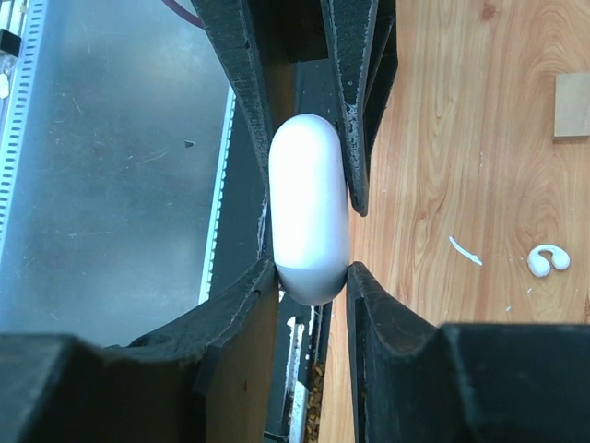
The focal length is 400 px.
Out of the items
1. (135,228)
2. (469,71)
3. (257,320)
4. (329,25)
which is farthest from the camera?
(135,228)

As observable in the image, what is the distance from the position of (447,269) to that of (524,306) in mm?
63

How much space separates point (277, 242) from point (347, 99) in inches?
2.09

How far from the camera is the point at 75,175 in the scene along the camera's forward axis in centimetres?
52.3

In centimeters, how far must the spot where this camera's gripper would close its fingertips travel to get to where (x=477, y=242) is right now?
21.6

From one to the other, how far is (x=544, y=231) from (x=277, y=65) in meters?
0.250

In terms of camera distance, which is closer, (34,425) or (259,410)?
(34,425)

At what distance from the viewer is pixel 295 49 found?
0.178 meters

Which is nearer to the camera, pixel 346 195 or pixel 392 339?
pixel 392 339

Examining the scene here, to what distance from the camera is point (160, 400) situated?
5.3cm

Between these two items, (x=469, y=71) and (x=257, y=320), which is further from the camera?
(x=469, y=71)

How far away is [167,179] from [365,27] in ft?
1.222

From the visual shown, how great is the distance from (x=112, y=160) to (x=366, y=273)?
453 millimetres

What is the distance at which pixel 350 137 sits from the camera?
0.443ft

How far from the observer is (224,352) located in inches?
2.83

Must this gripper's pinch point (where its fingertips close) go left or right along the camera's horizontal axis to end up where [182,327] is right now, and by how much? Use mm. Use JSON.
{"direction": "left", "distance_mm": 31}

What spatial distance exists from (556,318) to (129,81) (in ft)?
1.699

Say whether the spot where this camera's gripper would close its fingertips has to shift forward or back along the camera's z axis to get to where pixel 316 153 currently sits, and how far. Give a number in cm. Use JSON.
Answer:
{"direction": "back", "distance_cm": 2.0}

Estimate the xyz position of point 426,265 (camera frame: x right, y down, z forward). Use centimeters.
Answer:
(11.2, 3.7, 32.7)

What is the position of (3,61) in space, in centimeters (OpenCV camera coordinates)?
(-41.9, -23.1, 60.2)

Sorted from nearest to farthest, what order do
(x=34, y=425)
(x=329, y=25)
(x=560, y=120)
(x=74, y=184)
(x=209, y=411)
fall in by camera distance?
(x=34, y=425) < (x=209, y=411) < (x=329, y=25) < (x=560, y=120) < (x=74, y=184)

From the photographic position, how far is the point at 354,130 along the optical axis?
0.439ft

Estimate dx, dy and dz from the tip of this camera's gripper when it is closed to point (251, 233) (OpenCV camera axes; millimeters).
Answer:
(-49, -5, 251)

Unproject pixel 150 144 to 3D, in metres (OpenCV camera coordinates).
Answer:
(-0.166, -0.090, 0.473)

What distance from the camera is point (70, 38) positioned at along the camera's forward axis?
56.1 cm

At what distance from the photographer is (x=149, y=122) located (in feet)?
1.568

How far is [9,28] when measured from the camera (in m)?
0.621
